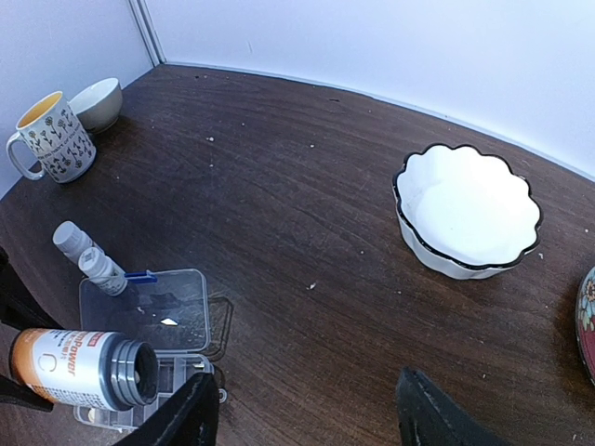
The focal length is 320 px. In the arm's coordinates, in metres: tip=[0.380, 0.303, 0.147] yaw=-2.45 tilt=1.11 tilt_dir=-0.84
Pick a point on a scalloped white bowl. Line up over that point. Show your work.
Scalloped white bowl: at (469, 216)
Going straight down, the gripper lands at: (326, 416)
Error right in the image ≈ 0.146 m
Error up in the image ≈ 0.158 m
Image right, in the arm's axes = (cos(yaw), sin(yaw)) = (cos(-2.45), sin(-2.45)) = (-0.770, -0.638)
Image up, in the arm's axes = (-sin(yaw), cos(yaw)) = (0.638, -0.770)
Move = error right × image right + error up × image up = 0.146 × (-0.770, -0.638) + 0.158 × (0.638, -0.770) = (-0.012, -0.215) m
Goal = tip + move = (0.380, 0.303) + (-0.012, -0.215) = (0.368, 0.088) m
Distance to move = √((-0.012)² + (-0.215)²) = 0.215 m
Lined up already (within 0.02 m)? 0.215 ≥ 0.02, so no
